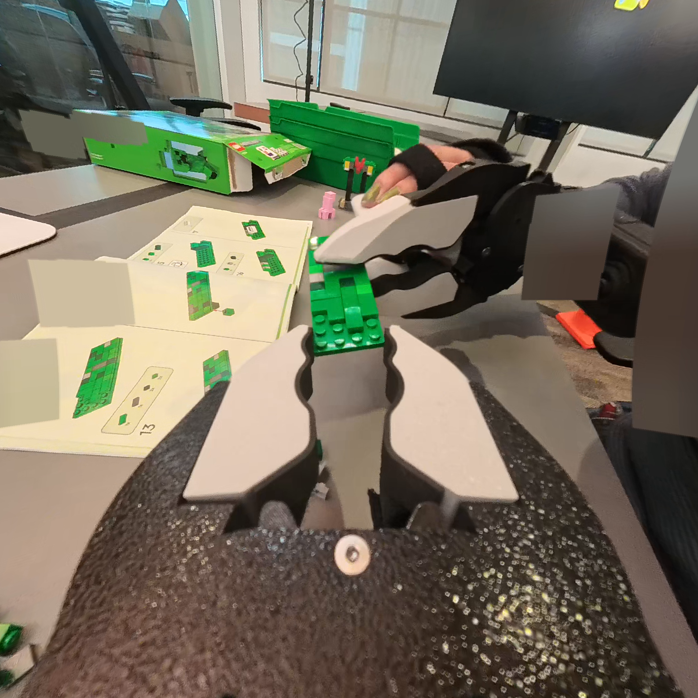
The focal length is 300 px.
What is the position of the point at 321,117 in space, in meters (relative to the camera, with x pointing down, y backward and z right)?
(-0.458, -0.586, -0.055)

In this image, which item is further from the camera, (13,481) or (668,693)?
(13,481)

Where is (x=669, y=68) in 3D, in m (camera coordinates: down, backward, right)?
(-1.837, -1.933, 2.096)

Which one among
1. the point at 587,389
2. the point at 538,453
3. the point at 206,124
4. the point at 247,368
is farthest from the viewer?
the point at 587,389

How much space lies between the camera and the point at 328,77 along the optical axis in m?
3.465

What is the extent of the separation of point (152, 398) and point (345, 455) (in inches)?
5.06

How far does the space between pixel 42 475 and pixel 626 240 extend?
305 mm

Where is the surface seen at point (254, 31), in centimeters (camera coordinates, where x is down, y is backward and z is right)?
(-354.1, -329.6, -105.2)

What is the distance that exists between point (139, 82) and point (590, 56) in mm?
4028

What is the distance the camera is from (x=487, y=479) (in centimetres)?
6.6

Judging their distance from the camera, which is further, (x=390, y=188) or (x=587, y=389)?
(x=587, y=389)

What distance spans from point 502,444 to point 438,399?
0.020 m

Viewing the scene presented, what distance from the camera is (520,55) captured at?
6.737 feet

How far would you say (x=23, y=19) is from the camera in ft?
7.525

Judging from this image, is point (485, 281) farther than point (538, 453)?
Yes

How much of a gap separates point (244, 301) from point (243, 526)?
224mm

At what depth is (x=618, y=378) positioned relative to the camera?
1.444 m

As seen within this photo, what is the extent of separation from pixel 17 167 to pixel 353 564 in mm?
3519

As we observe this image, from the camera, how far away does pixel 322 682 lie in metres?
0.038

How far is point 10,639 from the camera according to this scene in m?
0.103

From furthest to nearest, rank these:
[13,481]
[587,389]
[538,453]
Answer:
[587,389], [13,481], [538,453]

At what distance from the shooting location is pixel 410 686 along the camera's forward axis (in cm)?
3.7

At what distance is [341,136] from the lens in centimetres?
58.9
